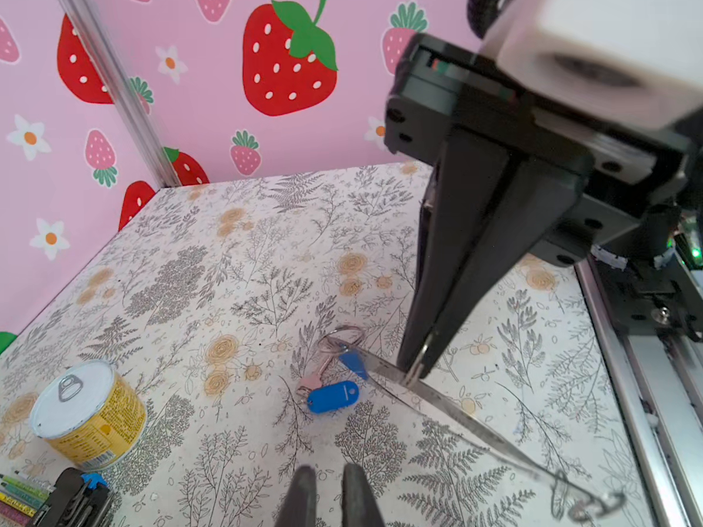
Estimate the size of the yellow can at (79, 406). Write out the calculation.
Actual size ≈ 9.4 cm
Endpoints: (54, 380), (125, 454)
Apparent size = √((125 − 54)² + (454 − 380)²) = 103 px
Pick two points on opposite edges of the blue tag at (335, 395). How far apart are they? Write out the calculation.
Actual size ≈ 4.8 cm
Endpoints: (307, 403), (358, 390)
Apparent size = √((358 − 307)² + (403 − 390)²) = 53 px
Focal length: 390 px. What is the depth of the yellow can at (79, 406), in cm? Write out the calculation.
Depth = focal length × actual size / apparent size = 390 × 9.4 / 103 = 35.6 cm
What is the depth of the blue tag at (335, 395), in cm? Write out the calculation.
Depth = focal length × actual size / apparent size = 390 × 4.8 / 53 = 35.3 cm
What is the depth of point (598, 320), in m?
0.357
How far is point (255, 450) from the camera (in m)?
0.342
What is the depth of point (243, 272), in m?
0.539
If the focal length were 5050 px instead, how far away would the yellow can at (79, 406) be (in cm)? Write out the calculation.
Depth = focal length × actual size / apparent size = 5050 × 9.4 / 103 = 460.9 cm
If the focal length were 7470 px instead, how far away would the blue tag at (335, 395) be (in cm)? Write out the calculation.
Depth = focal length × actual size / apparent size = 7470 × 4.8 / 53 = 676.5 cm
